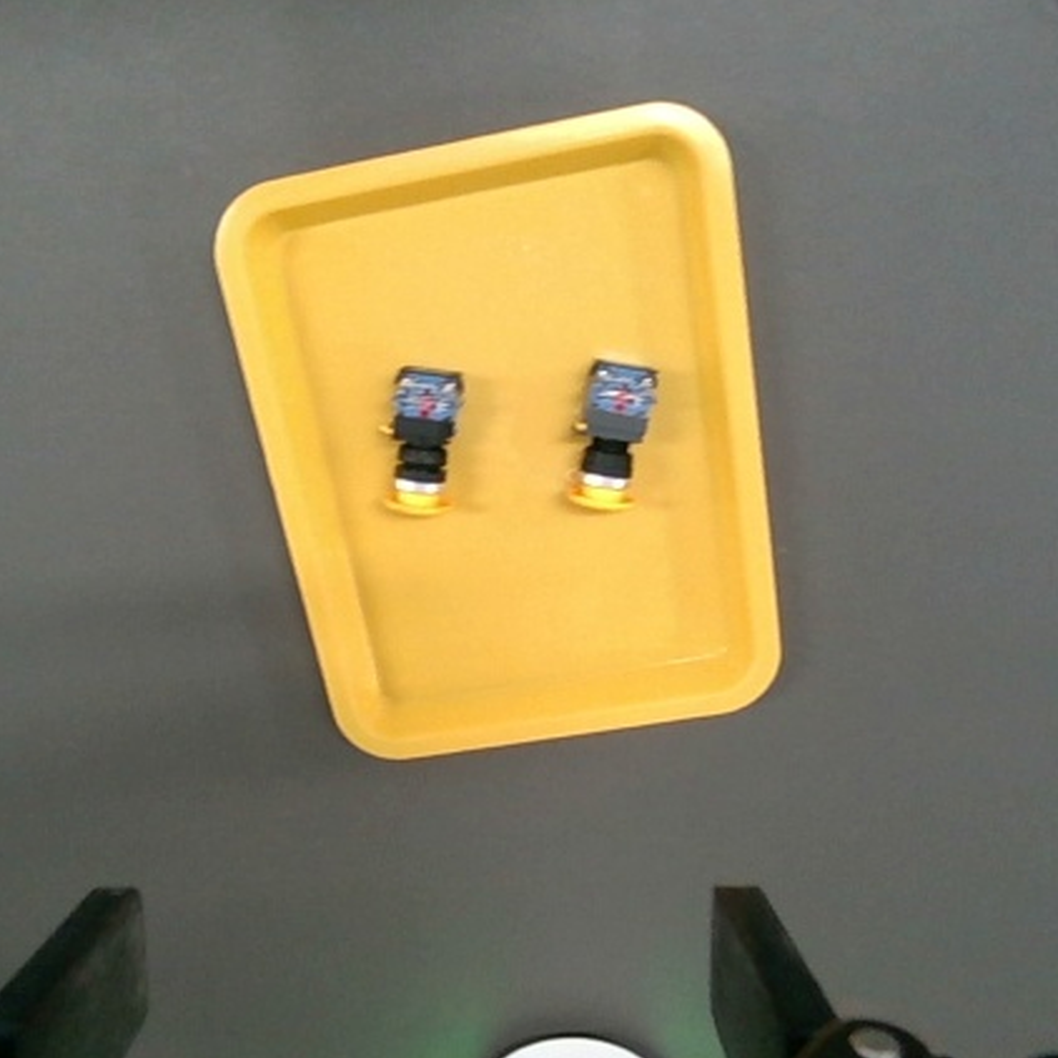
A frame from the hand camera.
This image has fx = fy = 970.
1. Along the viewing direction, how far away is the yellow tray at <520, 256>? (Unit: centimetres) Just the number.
52.2
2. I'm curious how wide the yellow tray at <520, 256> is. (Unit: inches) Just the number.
10.4
